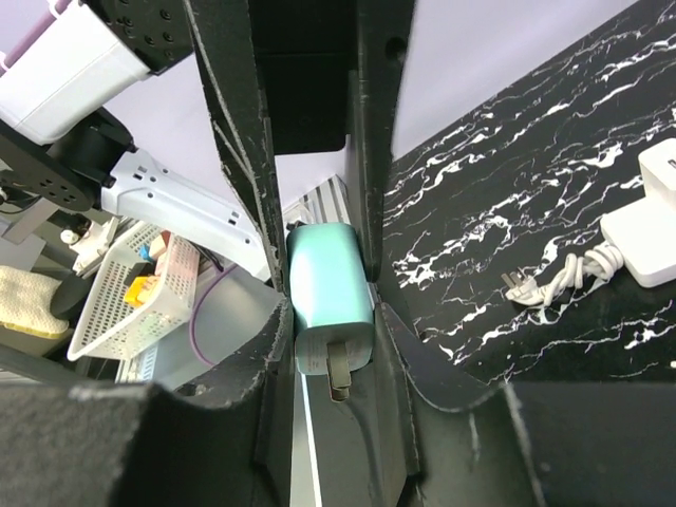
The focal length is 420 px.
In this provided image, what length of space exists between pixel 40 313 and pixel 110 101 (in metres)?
1.669

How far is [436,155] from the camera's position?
0.659m

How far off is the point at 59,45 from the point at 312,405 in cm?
43.7

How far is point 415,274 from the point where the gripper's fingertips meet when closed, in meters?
0.411

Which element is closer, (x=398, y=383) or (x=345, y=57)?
(x=398, y=383)

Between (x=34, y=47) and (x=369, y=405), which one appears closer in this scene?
(x=34, y=47)

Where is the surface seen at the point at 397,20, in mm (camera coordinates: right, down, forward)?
(19, -81, 141)

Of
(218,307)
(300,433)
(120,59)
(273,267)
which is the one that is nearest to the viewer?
(273,267)

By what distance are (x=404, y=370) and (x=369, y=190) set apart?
0.079 metres

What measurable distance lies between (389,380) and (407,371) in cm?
1.4

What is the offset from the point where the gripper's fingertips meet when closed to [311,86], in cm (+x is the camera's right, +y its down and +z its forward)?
(-1.2, -9.3, 2.7)

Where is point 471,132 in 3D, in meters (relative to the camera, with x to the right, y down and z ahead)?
(0.202, -0.195, 0.642)

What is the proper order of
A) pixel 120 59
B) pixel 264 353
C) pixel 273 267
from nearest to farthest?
pixel 264 353 < pixel 273 267 < pixel 120 59

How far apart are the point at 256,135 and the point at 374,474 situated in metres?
0.395

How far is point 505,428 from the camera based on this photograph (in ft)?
0.126

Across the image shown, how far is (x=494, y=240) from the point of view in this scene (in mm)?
508

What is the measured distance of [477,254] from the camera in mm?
510

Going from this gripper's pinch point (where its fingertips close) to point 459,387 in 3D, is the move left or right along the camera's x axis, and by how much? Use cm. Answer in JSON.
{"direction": "right", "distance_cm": 2.3}

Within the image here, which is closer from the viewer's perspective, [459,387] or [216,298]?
[459,387]

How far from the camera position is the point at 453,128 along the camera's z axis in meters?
0.675

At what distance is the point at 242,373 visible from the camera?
84 mm

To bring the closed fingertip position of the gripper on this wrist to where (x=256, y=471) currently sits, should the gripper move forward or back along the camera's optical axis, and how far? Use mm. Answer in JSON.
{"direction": "back", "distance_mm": 80}

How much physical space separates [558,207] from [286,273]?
0.437m

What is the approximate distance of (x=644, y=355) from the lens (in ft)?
1.156

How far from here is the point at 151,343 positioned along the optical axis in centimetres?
82.3

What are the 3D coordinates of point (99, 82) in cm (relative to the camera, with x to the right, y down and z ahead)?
(-17.2, -12.4, 29.0)

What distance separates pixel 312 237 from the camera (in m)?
0.150
